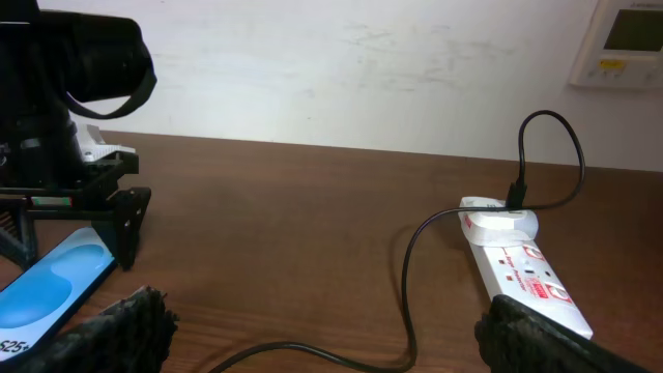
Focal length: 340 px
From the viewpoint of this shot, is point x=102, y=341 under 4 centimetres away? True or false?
False
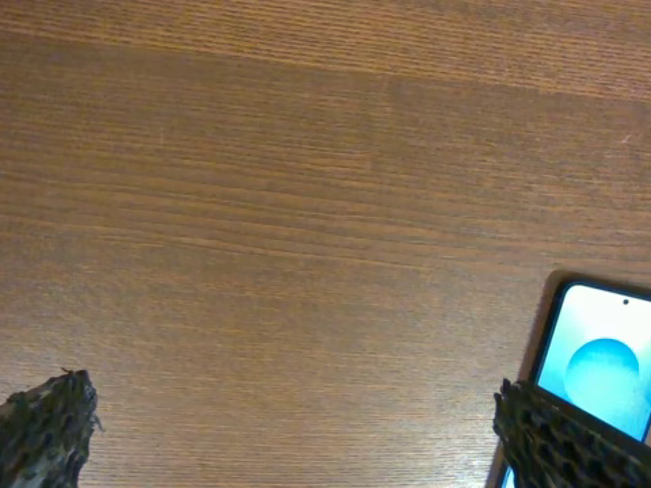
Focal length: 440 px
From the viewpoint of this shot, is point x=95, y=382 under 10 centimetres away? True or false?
False
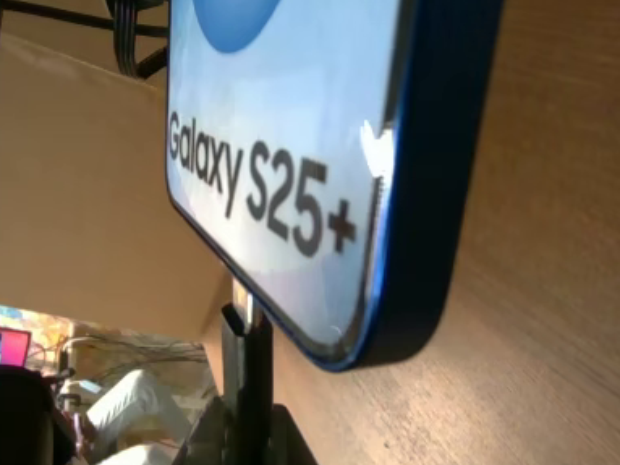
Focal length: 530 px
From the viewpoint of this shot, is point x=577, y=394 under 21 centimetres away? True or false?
False
